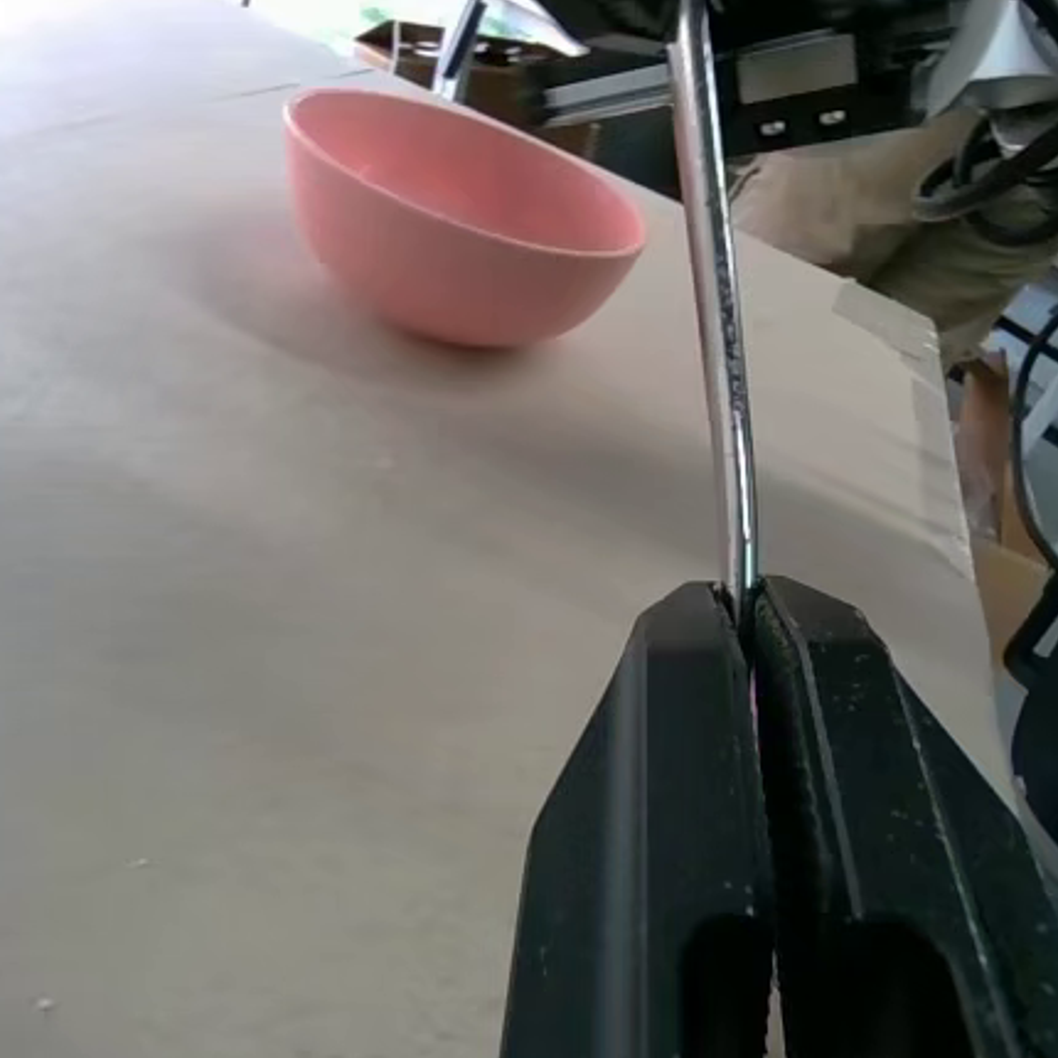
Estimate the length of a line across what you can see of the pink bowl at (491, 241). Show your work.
Real size ≈ 11.0 cm
Edge pixels: (291, 166), (614, 287)
Size in the image = sqrt((614 - 291)^2 + (287 - 166)^2) = 345 px
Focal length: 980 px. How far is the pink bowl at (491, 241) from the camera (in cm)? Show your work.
Distance = focal length * real size / size in the image = 980 * 11.0 / 345 = 31.2 cm
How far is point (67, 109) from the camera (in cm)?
38.6
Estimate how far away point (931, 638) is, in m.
0.32
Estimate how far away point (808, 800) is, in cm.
6.5
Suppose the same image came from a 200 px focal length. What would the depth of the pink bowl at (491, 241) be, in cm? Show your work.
Distance = focal length * real size / size in the image = 200 * 11.0 / 345 = 6.4 cm
